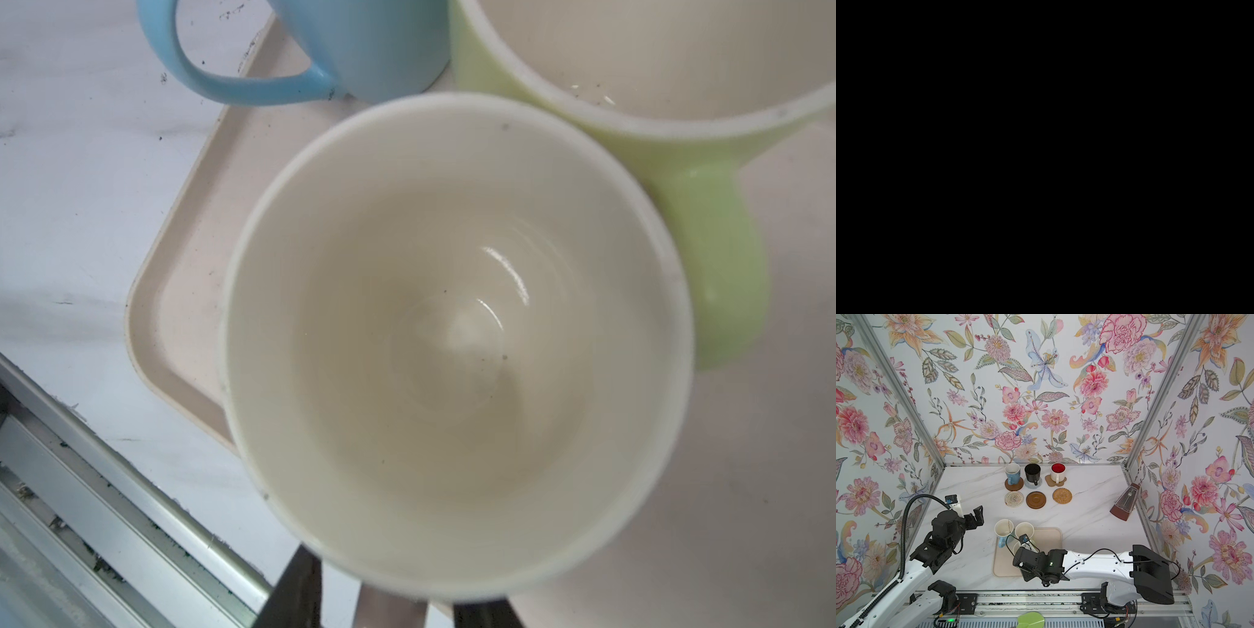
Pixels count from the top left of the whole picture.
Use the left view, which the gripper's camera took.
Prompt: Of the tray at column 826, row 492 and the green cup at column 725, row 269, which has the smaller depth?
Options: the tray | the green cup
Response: the green cup

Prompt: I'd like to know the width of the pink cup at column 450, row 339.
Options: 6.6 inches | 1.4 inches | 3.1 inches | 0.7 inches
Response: 3.1 inches

